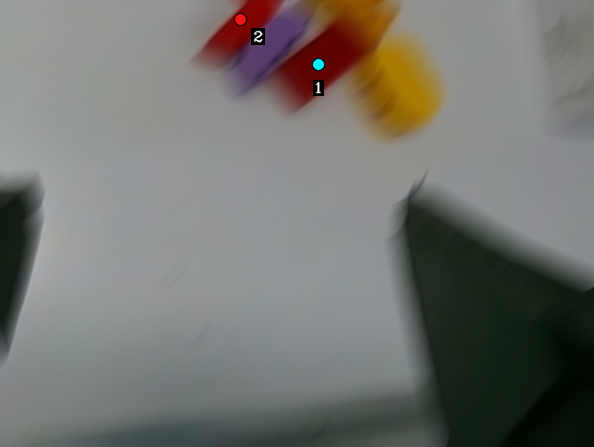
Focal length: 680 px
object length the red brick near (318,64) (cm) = 6.9
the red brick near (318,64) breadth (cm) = 3.1
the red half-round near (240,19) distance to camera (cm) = 43.4
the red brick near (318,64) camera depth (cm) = 45.7
